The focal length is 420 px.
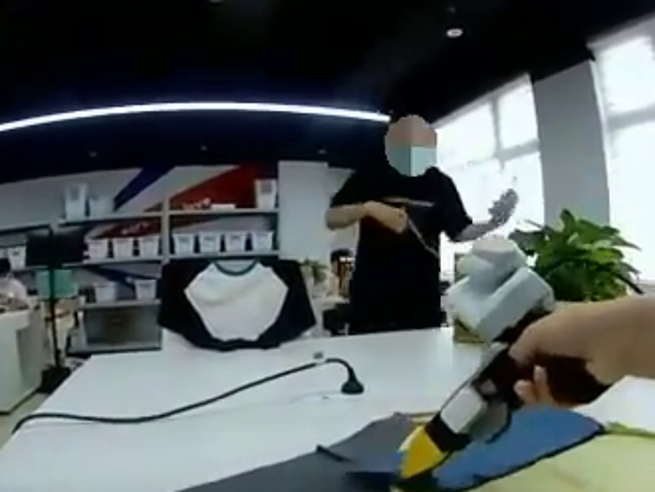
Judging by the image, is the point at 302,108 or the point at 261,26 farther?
the point at 302,108

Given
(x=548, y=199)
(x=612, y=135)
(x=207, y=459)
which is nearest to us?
(x=207, y=459)

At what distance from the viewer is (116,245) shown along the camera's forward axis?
4804 mm

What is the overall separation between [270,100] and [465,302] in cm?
396.1

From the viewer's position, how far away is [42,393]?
9.662 feet

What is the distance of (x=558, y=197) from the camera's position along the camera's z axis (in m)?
2.81

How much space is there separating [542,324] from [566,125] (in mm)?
3088

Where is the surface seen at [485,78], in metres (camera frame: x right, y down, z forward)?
(1.373, -1.574, 3.382)

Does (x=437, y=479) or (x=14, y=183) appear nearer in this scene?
(x=437, y=479)

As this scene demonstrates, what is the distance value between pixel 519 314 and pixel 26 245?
4090 millimetres

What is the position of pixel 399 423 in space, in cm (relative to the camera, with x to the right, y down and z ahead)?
(9.1, 22.0, 48.2)

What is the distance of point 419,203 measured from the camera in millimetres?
1538

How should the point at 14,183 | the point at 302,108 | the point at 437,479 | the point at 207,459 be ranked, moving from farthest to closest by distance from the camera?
the point at 14,183, the point at 302,108, the point at 207,459, the point at 437,479

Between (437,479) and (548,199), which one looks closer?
(437,479)

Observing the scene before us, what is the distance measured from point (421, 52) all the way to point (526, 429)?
3200 mm

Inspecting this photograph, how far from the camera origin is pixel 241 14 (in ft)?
8.15

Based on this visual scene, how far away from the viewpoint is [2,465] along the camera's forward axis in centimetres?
32.3

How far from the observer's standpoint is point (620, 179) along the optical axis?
7.548 ft

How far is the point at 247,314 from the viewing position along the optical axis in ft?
4.01

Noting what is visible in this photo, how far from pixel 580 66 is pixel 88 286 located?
560.6cm

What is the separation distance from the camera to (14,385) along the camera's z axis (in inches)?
100.84

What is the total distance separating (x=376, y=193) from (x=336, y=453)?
122.6cm

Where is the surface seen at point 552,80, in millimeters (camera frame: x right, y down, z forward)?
(1733, -1410, 2804)
